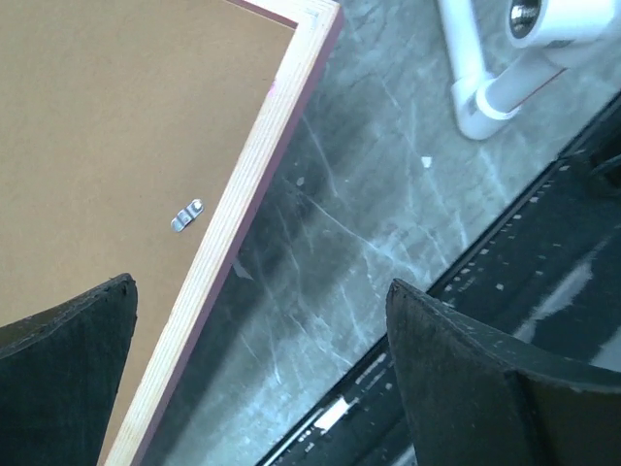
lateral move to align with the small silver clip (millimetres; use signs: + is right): -42
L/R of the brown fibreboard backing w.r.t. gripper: left
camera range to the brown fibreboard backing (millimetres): 251
